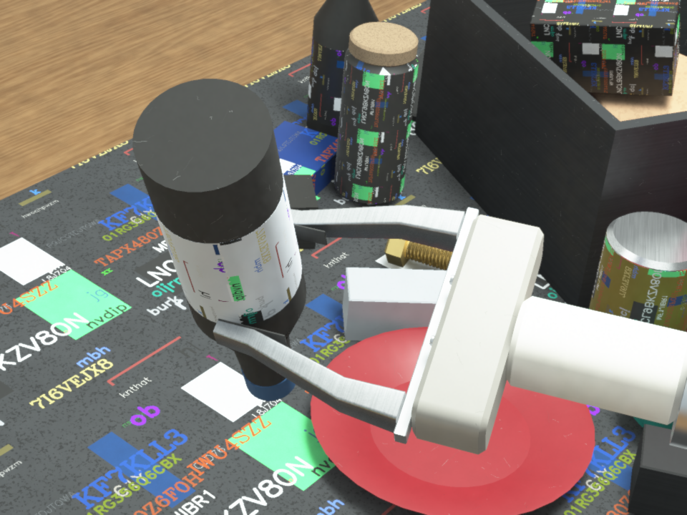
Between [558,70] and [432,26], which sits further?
[432,26]

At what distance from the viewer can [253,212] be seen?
58.6 centimetres

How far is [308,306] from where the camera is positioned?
1074 mm

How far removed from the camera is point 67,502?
2.895ft

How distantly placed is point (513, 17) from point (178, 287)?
425 mm

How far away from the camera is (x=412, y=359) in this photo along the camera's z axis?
3.325 feet

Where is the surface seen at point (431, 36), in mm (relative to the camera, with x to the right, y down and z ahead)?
(81, -203, 1243)

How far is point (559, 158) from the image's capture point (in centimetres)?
107.5

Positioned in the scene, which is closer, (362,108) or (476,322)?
(476,322)

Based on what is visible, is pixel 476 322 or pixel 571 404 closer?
pixel 476 322

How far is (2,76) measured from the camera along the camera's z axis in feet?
9.069

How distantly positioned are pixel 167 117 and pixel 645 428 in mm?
472

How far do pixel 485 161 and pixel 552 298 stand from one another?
0.494 feet

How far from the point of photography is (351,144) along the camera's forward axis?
45.90 inches

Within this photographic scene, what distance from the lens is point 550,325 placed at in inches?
24.42

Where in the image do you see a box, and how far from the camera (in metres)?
(611, 43), 1.157 metres

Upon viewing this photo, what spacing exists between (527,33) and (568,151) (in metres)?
0.260

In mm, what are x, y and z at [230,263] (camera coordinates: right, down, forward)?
(-51, 3, 609)

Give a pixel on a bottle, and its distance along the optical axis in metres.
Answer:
[224, 212], 0.575 metres
